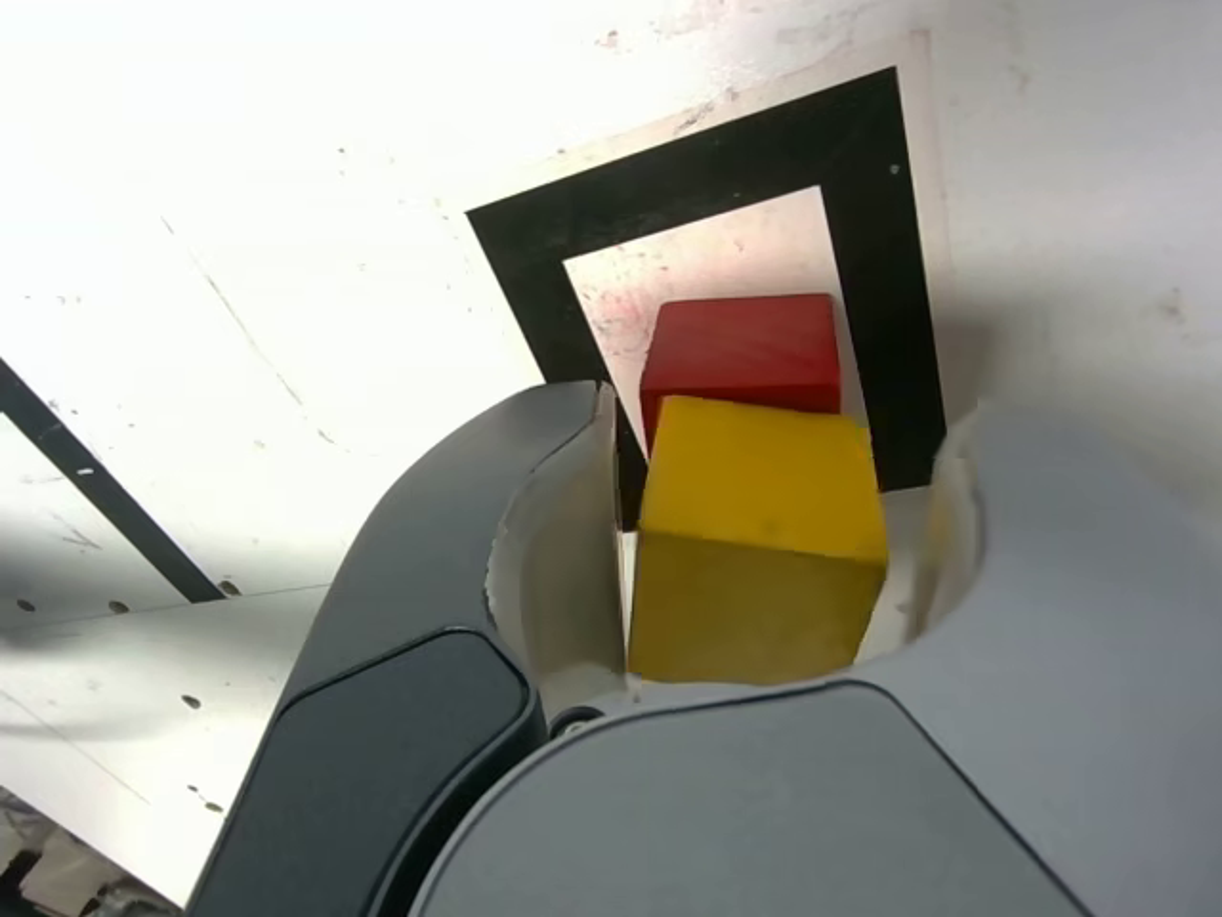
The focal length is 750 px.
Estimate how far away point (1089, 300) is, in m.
0.164
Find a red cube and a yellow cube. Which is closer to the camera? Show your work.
Red cube: pixel (745, 348), depth ≈ 15.9 cm
Yellow cube: pixel (758, 545), depth ≈ 11.7 cm
Comparison: 11.7 < 15.9
Closer to the camera: yellow cube
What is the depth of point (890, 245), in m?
0.164
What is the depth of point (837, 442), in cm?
13.5
